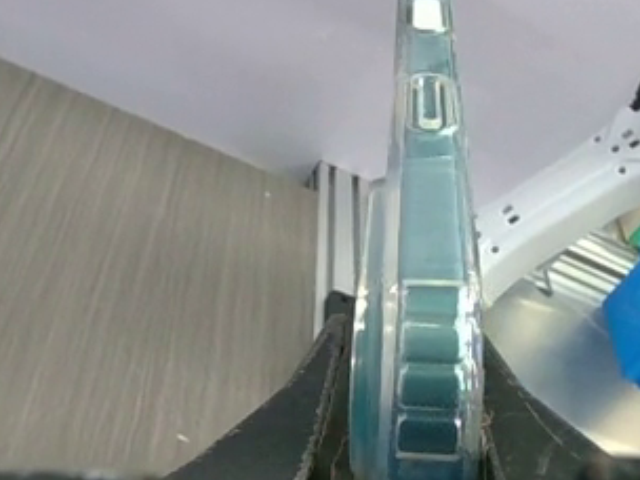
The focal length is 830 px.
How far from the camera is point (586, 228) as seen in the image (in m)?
0.58

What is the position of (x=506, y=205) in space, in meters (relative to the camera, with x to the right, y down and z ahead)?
(0.136, -0.025, 0.593)

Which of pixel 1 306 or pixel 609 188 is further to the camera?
pixel 1 306

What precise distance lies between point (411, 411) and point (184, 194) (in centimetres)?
71.4

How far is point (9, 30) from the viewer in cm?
82.4

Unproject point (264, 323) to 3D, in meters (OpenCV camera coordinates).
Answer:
(-0.045, 0.070, 0.711)

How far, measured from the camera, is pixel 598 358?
91.1 centimetres

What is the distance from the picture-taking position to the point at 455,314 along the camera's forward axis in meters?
0.09

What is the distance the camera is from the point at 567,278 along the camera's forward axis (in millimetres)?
1008

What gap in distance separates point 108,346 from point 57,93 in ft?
0.97

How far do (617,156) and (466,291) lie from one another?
51.8 centimetres

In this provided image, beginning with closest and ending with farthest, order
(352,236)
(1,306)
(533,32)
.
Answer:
(1,306), (533,32), (352,236)

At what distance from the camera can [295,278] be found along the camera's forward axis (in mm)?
771

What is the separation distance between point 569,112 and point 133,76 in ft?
1.49

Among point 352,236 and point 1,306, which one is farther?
point 352,236

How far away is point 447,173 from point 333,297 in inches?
26.34

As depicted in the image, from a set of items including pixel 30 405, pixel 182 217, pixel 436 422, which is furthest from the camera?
pixel 182 217

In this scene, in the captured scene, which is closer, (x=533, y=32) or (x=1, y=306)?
(x=1, y=306)

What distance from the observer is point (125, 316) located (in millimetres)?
646

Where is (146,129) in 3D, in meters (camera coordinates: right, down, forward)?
(-0.166, -0.107, 0.827)

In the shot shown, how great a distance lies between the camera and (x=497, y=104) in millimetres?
863

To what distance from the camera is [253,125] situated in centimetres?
88.5

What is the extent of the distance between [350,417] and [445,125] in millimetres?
42
